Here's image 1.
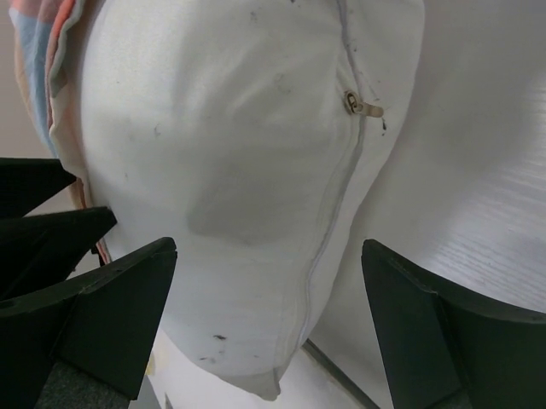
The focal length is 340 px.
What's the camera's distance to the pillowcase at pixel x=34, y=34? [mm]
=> roughly 186mm
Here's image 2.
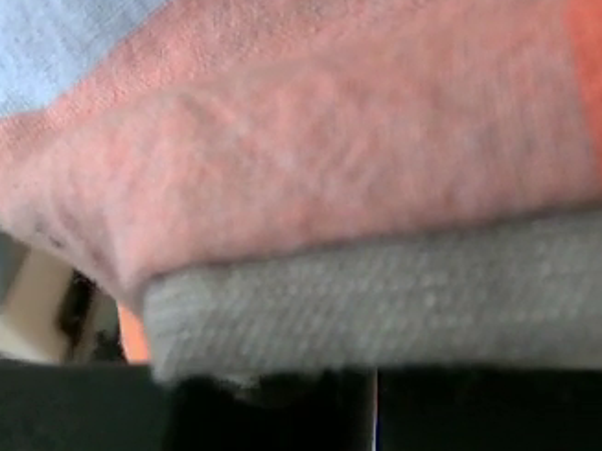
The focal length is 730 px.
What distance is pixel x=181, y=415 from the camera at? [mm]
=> roughly 36mm
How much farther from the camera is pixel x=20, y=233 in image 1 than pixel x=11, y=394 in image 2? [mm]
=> 135mm
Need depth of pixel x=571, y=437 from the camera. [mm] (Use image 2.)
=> roughly 31mm
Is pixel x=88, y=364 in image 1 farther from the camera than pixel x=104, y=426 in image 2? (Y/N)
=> Y
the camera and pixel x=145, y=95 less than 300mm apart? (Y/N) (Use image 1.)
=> Y
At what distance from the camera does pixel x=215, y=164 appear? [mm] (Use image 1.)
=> roughly 147mm
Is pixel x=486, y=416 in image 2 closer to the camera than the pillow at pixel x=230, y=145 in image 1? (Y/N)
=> Y
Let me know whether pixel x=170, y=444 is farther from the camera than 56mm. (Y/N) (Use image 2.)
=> N
